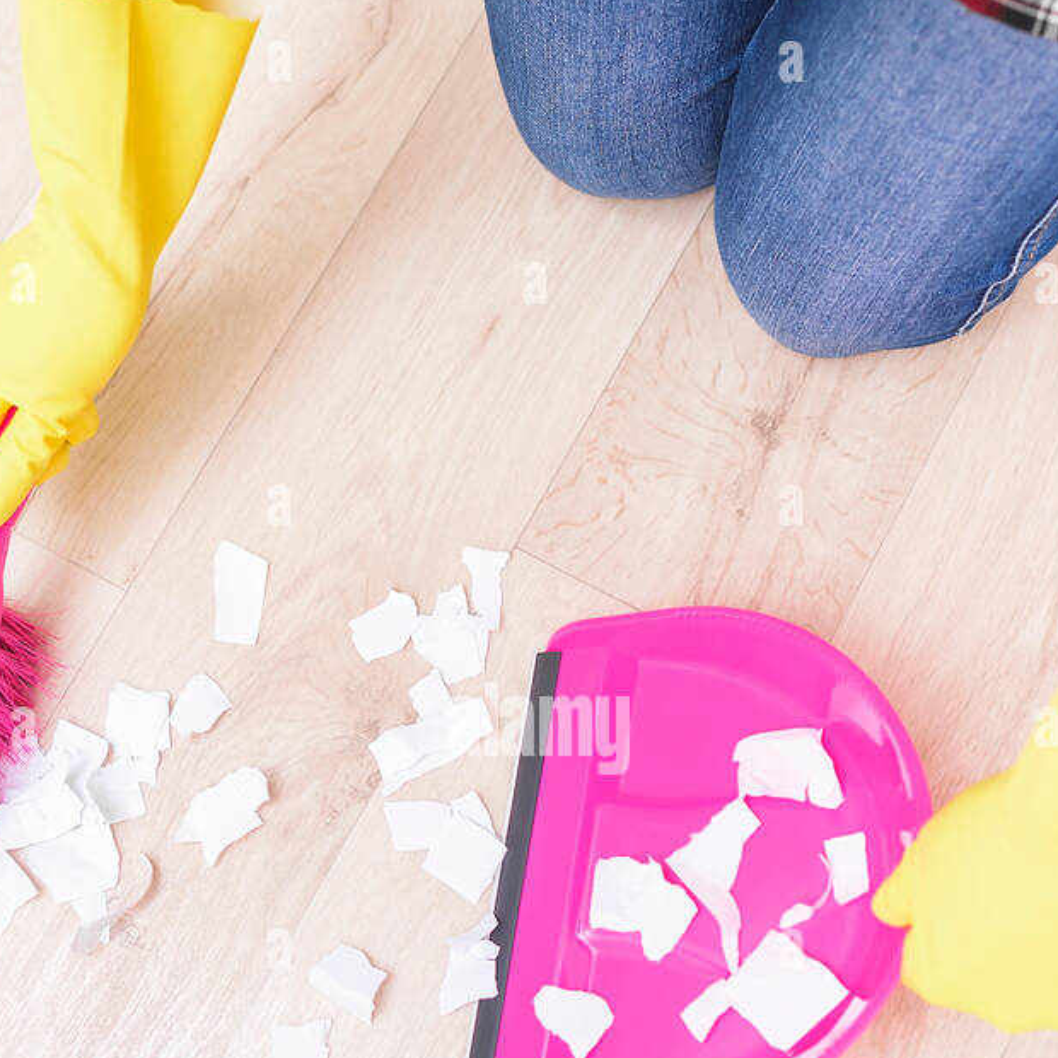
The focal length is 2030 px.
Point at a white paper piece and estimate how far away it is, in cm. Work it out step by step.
Location: (717, 869)
Edges: (724, 961), (727, 802)
Size in pixels = √((727 − 724)² + (961 − 802)²) = 159 px
Actual size ≈ 6.9 cm
Depth = focal length × actual size / size in pixels = 2030 × 6.9 / 159 = 88.1 cm
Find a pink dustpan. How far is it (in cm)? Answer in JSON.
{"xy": [642, 802], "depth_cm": 88.7}
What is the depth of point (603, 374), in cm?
93.7
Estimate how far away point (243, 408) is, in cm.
93.7
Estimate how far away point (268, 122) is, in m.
0.962
